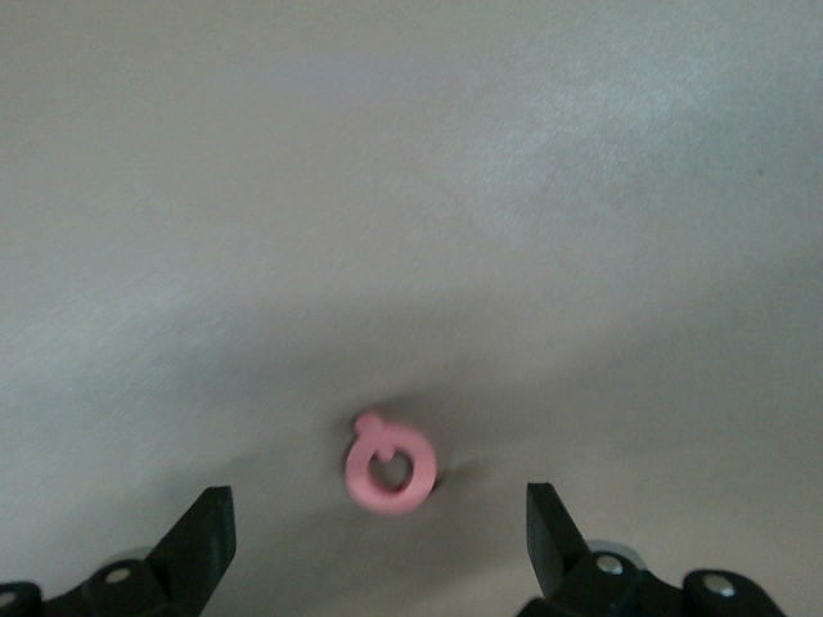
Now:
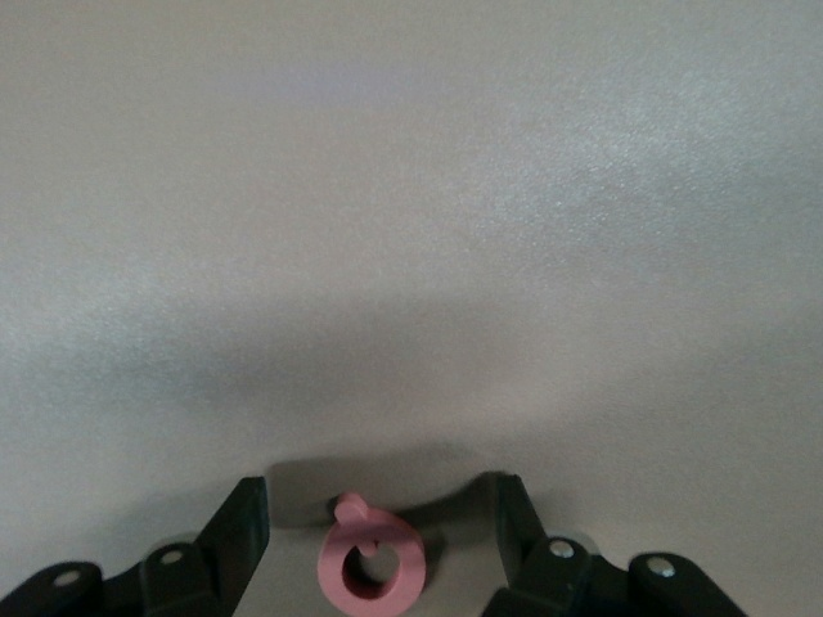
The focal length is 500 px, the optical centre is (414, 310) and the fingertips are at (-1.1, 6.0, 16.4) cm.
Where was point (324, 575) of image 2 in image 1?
[351, 477]
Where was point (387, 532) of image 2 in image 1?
[403, 438]
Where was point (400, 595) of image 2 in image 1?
[416, 490]
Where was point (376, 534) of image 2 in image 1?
[393, 441]
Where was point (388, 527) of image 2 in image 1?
[404, 436]
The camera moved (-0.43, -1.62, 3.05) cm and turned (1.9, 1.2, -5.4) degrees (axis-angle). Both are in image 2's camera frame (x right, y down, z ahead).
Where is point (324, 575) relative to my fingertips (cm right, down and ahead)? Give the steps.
Match in image 1: (351, 477)
Lens distortion: small
Without the rotation = (351, 477) rotated by (-1.9, -1.2, 5.4) degrees = (323, 489)
Parallax in y = 489 - 575 = -86 px
Pixels from centre = 489 - 310 = 179 px
Depth = (focal length * move down - pixels from centre * move ahead) / parallax = (500 * (-1.62) - 179 * 3.05) / (-86) = (-810 - 545.95) / (-86) = -1355.95 / (-86) = 15.8 cm
Right of the camera = (x - centre x) * depth / focal length = (324 - 414) * 15.8 / 500 = -2.8 cm
Down from the camera = (y - centre y) * depth / focal length = (575 - 310) * 15.8 / 500 = 8.4 cm
From the fingertips = (right, down, depth) - fingertips = (-2.8, 8.4, 15.8) - (-1.1, 6.0, 16.4) = (-1.7, 2.4, -0.6) cm
Would the fingertips close on that exact spot? no
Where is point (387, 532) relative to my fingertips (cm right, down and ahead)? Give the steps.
Match in image 1: (403, 438)
Lens distortion: small
Without the rotation = (403, 438) rotated by (-1.9, -1.2, 5.4) degrees = (379, 454)
Parallax in y = 454 - 532 = -78 px
Pixels from centre = 454 - 310 = 144 px
Depth = (focal length * move down - pixels from centre * move ahead) / parallax = (500 * (-1.62) - 144 * 3.05) / (-78) = (-810 - 439.2) / (-78) = -1249.2 / (-78) = 16.0 cm
Right of the camera = (x - centre x) * depth / focal length = (387 - 414) * 16.0 / 500 = -0.9 cm
Down from the camera = (y - centre y) * depth / focal length = (532 - 310) * 16.0 / 500 = 7.1 cm
From the fingertips = (right, down, depth) - fingertips = (-0.9, 7.1, 16.0) - (-1.1, 6.0, 16.4) = (0.2, 1.1, -0.4) cm
Would the fingertips close on that exact spot? maybe
